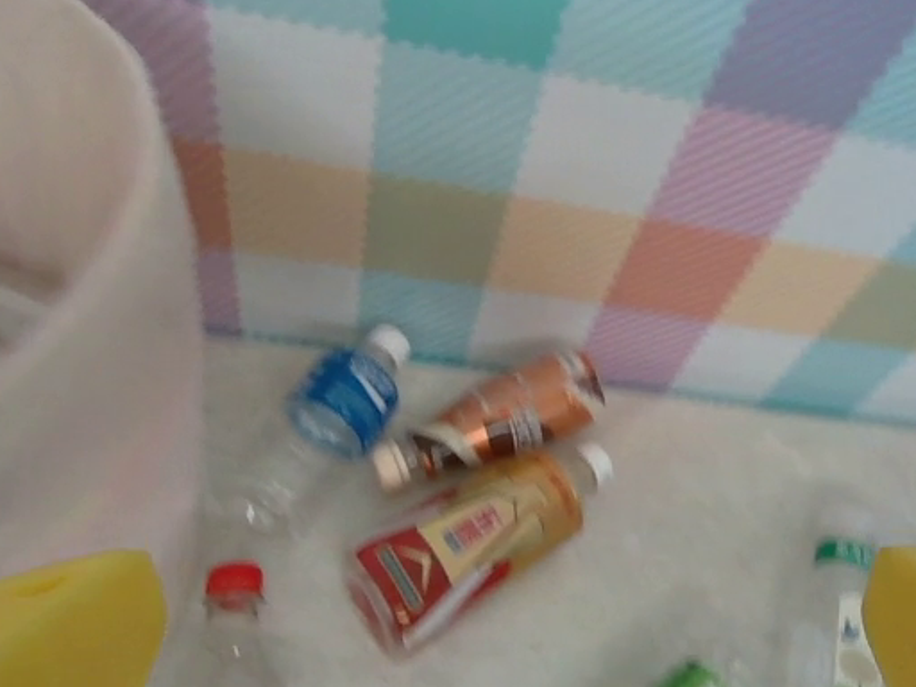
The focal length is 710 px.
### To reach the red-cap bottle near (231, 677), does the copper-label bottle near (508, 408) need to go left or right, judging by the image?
left

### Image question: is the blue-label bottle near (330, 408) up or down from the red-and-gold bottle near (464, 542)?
up

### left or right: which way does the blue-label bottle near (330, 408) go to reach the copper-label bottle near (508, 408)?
right

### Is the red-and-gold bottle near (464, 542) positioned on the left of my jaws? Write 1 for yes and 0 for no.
1

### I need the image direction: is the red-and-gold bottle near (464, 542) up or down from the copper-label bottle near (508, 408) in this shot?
down

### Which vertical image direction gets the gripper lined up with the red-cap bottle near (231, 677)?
down

